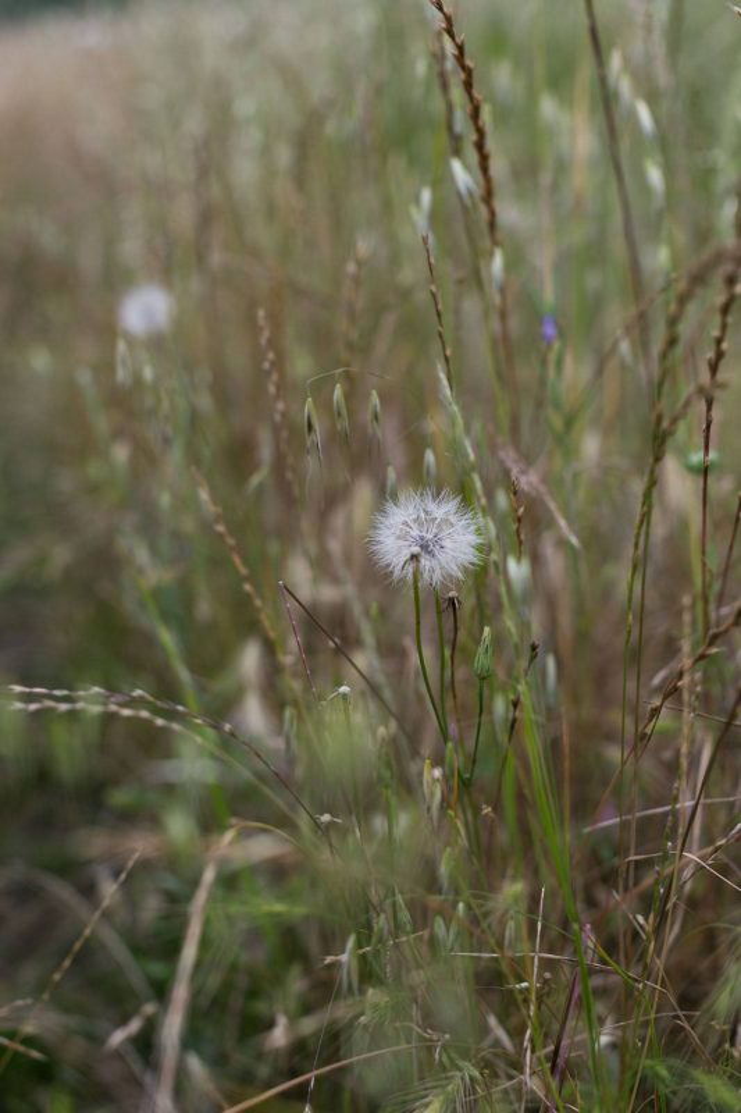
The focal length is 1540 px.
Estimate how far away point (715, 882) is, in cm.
76.0
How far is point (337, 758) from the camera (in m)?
0.661
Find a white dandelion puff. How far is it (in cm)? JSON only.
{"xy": [426, 537], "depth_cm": 59.9}
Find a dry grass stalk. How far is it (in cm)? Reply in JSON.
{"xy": [277, 404], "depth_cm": 67.9}
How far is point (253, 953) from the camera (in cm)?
90.8
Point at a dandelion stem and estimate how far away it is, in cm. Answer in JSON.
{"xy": [421, 651], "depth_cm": 57.6}
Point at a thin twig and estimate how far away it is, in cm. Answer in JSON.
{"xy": [348, 660], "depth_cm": 62.8}
